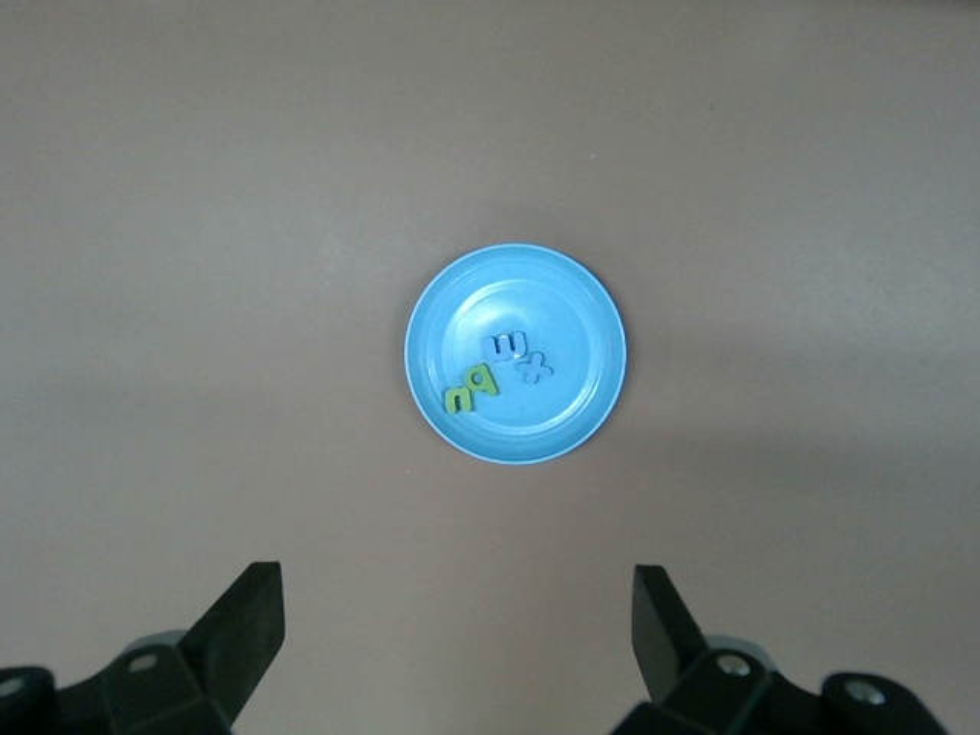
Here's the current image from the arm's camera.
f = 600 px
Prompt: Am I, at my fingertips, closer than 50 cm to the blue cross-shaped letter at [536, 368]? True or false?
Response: true

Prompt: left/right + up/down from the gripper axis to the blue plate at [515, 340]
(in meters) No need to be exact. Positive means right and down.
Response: (+0.03, -0.06)

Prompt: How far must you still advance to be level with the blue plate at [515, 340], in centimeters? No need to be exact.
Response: 39

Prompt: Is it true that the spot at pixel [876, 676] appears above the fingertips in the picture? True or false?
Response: false

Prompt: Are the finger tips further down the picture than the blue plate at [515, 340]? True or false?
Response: true

